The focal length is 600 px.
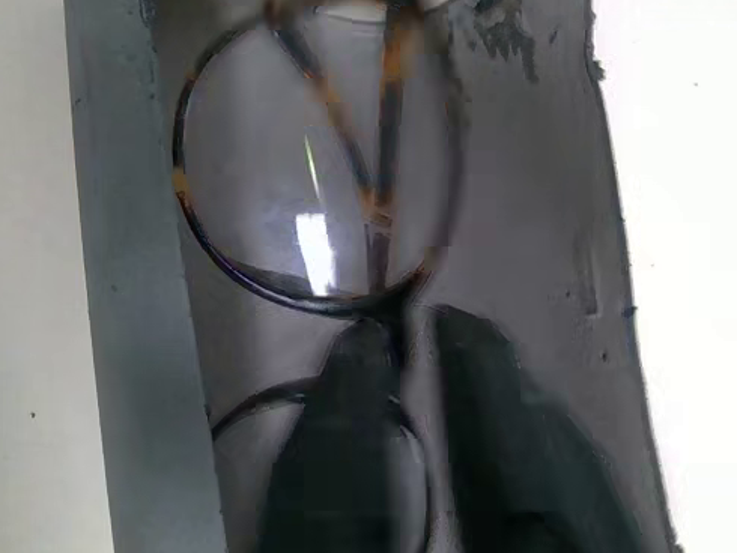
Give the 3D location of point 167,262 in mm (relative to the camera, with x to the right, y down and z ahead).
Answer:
(-30, -2, 87)

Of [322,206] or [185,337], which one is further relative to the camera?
[322,206]

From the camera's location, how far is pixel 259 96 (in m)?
0.129

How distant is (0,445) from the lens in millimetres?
113

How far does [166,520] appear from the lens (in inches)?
3.08

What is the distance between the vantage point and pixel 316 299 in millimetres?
124

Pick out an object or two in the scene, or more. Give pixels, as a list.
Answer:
- wire-framed glasses (315,188)

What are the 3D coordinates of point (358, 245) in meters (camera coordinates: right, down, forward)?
(-0.002, -0.007, 0.128)

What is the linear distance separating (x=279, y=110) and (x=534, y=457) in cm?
9.4

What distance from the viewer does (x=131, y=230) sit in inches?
3.47

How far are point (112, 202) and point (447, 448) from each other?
6.1cm

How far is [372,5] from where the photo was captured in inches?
5.69

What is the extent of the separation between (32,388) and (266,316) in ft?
0.162

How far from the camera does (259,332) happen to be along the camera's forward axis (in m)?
0.122

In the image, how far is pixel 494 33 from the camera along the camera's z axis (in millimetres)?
143

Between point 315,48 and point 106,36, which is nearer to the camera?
point 106,36

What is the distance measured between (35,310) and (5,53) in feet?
0.179

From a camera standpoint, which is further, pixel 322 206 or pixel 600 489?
pixel 322 206
